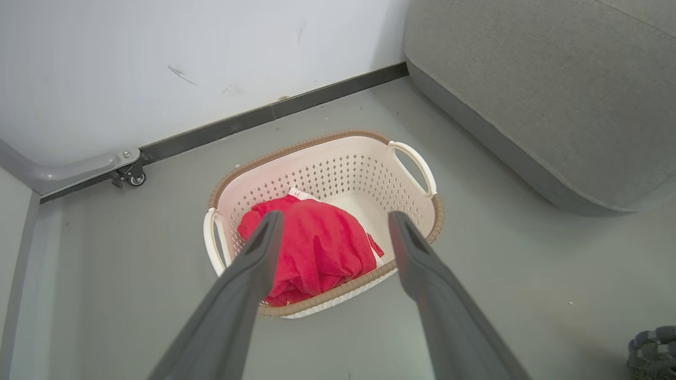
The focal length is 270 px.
* **the large grey woven-fabric sofa seat @ 537,91 observed depth:** 0.378 metres
* **the cream perforated plastic laundry basket @ 347,170 observed depth:** 0.480 metres
* **the spot at pixel 342,177 observed depth:** 0.490 metres
* **the spot at pixel 575,70 observed depth:** 0.326 metres
* **the spot at pixel 385,88 observed depth:** 0.738 metres
* **the spot at pixel 436,158 observed depth:** 0.582 metres
* **range to the spot at pixel 75,237:** 0.497 metres
* **camera depth of the spot at pixel 189,103:** 0.548 metres
